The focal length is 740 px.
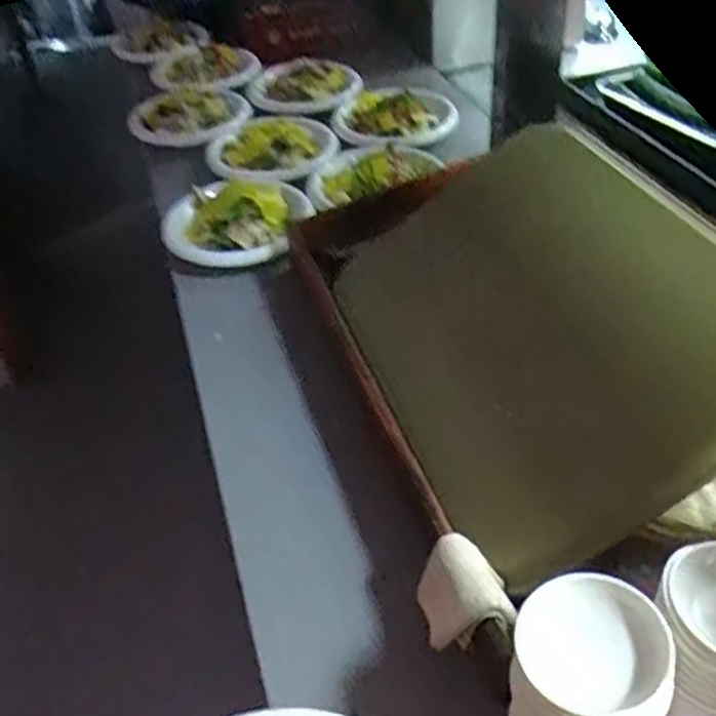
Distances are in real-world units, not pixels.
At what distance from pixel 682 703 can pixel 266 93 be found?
4.043 feet

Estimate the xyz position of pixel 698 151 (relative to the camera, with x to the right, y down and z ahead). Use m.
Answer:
(0.511, -0.311, 1.115)

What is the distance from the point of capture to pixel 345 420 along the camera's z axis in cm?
85.6

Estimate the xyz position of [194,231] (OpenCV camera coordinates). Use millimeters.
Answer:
(-241, -186, 1090)

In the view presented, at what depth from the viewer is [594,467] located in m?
0.892

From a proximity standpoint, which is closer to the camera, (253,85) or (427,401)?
(427,401)

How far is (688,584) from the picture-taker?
18.43 inches

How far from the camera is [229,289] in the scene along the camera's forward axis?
965 mm

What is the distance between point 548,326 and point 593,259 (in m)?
0.095

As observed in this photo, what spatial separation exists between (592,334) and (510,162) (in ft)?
0.744

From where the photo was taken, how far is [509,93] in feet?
3.126

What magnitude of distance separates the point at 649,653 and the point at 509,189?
0.582 meters

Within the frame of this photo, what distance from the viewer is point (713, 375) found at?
32.25 inches

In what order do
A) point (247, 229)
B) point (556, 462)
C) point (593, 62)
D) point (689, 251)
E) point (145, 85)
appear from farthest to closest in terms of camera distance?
point (145, 85) → point (593, 62) → point (247, 229) → point (556, 462) → point (689, 251)

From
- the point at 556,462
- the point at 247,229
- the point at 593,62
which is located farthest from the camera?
the point at 593,62

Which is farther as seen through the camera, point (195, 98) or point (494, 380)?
point (195, 98)

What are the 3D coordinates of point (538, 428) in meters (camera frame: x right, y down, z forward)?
(0.223, 0.087, 0.920)

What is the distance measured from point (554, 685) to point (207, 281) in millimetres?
676

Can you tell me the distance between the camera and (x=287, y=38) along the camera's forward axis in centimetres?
158.1

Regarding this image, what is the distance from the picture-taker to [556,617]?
461 mm

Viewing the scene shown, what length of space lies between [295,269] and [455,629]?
0.569 meters

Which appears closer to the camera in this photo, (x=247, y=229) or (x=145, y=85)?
(x=247, y=229)

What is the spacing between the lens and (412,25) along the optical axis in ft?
4.471
